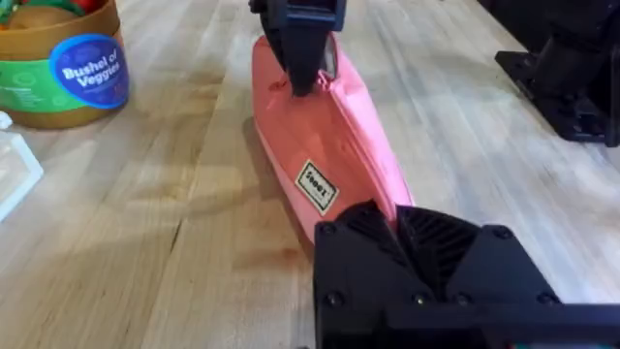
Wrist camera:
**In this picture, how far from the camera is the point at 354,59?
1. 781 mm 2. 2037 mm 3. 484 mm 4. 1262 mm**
3. 484 mm

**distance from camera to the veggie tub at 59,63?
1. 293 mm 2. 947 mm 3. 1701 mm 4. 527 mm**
1. 293 mm

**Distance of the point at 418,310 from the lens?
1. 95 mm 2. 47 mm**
1. 95 mm

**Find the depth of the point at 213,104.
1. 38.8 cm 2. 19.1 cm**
1. 38.8 cm

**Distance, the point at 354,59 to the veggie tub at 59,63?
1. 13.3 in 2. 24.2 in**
1. 13.3 in

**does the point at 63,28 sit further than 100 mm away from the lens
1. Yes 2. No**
1. Yes

